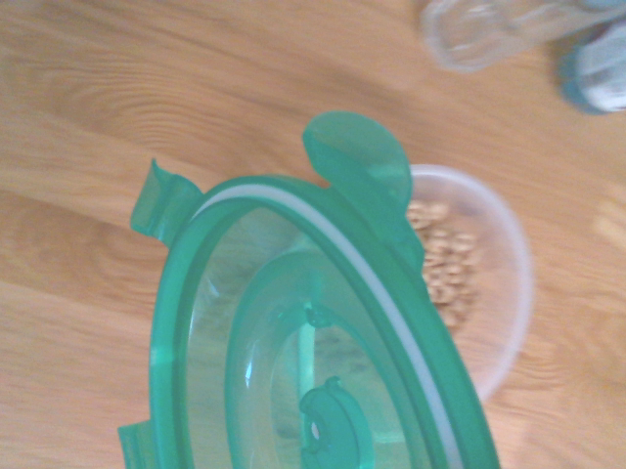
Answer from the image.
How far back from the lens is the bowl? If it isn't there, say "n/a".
0.457 m.
